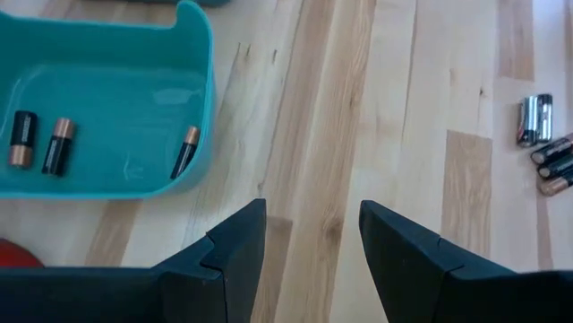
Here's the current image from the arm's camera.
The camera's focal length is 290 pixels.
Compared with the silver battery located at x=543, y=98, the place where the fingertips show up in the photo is lower.
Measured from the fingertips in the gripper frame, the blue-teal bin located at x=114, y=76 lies 0.174 m to the left, 0.040 m up and 0.182 m forward.
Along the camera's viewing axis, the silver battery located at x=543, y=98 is 0.282 m out.
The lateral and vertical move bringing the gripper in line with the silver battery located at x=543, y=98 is 0.240 m to the right and 0.020 m up.
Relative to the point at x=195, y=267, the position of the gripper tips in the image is higher.
